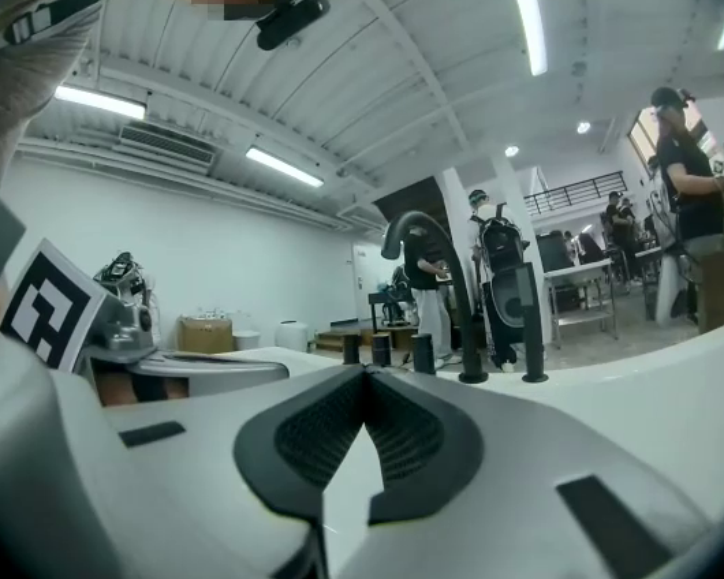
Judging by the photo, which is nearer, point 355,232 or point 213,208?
point 213,208

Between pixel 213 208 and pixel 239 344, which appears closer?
pixel 239 344

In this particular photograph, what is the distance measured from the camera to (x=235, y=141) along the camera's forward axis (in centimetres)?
195.5

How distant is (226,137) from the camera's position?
72.57 inches

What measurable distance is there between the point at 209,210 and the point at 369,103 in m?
2.750

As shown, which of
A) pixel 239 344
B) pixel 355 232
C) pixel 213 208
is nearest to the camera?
pixel 239 344

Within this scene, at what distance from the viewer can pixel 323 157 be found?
2335mm

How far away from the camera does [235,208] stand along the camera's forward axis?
290.4cm

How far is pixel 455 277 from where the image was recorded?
1.144 ft

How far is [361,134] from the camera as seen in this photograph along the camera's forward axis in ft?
7.145

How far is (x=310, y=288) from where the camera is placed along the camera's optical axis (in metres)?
3.957

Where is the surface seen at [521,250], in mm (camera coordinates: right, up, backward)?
(1196, 259, -1282)

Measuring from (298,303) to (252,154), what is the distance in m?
2.559

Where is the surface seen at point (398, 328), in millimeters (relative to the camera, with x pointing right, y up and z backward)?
(470, -514, -2658)

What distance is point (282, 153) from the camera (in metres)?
2.338

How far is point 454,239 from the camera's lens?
268.2 cm

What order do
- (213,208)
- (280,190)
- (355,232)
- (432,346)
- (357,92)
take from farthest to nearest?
1. (355,232)
2. (280,190)
3. (213,208)
4. (357,92)
5. (432,346)

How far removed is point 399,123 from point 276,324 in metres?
3.525

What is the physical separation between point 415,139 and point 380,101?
0.842m

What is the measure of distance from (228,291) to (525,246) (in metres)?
3.618

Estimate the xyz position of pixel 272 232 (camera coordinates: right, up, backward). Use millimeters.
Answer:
(-1626, 995, -3418)

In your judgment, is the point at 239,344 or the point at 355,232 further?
the point at 355,232

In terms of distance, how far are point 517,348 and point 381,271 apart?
14.227 ft
